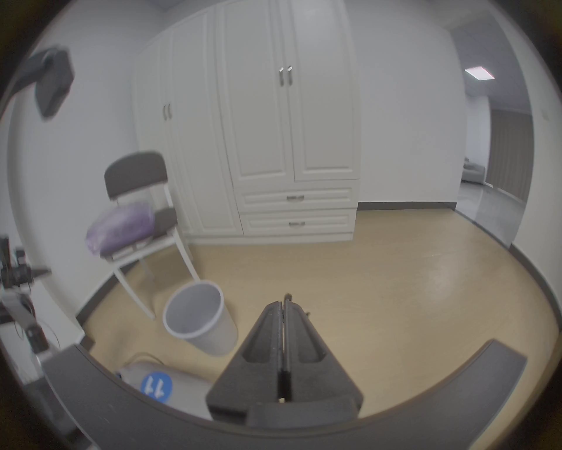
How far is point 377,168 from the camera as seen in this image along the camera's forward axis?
1.259m

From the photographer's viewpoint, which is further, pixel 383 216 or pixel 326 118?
pixel 383 216

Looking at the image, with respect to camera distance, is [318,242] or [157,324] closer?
[157,324]

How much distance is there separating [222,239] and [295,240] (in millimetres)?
583

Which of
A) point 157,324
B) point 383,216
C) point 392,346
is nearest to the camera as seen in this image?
point 392,346

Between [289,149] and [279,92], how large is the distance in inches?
12.81

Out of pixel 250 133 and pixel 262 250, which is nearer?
pixel 250 133

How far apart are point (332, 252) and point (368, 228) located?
46.0 centimetres

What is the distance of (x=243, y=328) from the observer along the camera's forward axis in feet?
1.871

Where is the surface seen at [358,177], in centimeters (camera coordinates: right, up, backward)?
(46.0, 28.6, -81.8)

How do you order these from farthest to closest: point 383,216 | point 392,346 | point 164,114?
point 383,216
point 164,114
point 392,346

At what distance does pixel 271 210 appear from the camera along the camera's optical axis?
99.0 centimetres

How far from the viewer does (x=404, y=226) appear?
112.4 centimetres

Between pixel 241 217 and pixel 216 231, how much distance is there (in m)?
0.268

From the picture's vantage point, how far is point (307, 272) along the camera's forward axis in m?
0.833

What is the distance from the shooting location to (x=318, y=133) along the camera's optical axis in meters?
0.743

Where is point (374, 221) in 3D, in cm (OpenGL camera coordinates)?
(85.1, 3.1, -124.7)

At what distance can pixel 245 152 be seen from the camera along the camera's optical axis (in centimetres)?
83.3

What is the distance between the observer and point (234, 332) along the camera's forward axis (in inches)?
19.81

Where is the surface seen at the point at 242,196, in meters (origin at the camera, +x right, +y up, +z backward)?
(-0.251, 0.189, -0.968)

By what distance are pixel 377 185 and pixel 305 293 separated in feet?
4.217

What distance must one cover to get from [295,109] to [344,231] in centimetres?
82.1

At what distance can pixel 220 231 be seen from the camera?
1127 mm
